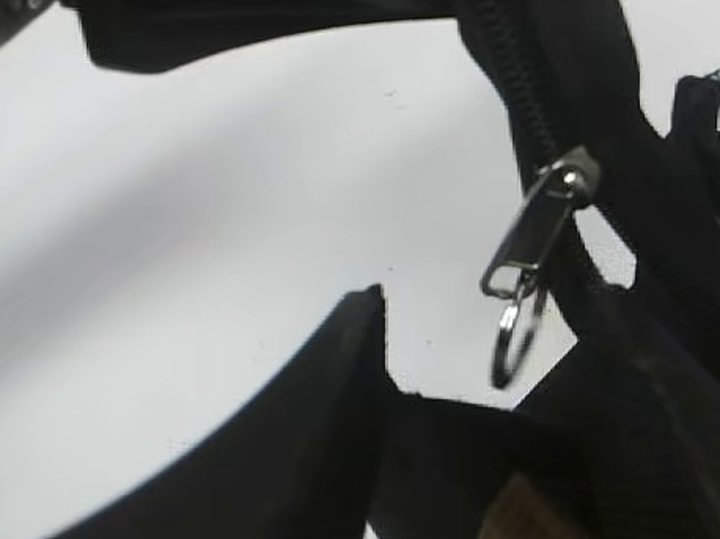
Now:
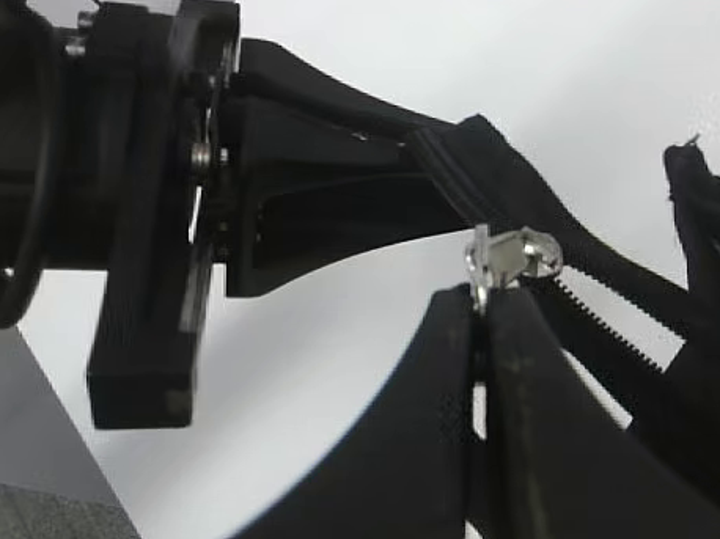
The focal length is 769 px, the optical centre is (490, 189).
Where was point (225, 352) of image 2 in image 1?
[73, 242]
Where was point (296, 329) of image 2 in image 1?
[164, 230]
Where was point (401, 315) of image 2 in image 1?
[291, 236]
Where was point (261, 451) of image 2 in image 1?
[96, 360]
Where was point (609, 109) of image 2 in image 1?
hidden
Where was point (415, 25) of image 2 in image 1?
out of view
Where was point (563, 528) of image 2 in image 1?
on the gripper
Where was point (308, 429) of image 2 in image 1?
[158, 344]
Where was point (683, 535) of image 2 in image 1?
on the gripper
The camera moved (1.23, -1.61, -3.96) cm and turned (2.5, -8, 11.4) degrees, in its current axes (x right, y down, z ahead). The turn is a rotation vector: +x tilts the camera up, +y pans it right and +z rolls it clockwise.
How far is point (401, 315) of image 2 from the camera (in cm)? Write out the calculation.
In image 1: (291, 236)
Lens distortion: small
With the camera's turn undone = (291, 236) rotated by (-2.5, 8, -11.4) degrees = (417, 295)
Parallax in y = 295 − 315 = -20 px
Pixels from centre = 295 − 189 = 106 px
Depth = (focal length × move down − pixels from centre × move ahead) ÷ parallax = (769 × (-1.61) − 106 × (-3.96)) ÷ (-20) = (-1238.09 − (-419.76)) ÷ (-20) = -818.33 ÷ (-20) = 40.9 cm
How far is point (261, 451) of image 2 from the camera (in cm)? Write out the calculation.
In image 1: (96, 360)
Lens distortion: small
With the camera's turn undone = (96, 360) rotated by (-2.5, 8, -11.4) degrees = (261, 446)
Parallax in y = 446 − 451 = -5 px, too small to triangulate
Depth by eye ≈ 40.4 cm
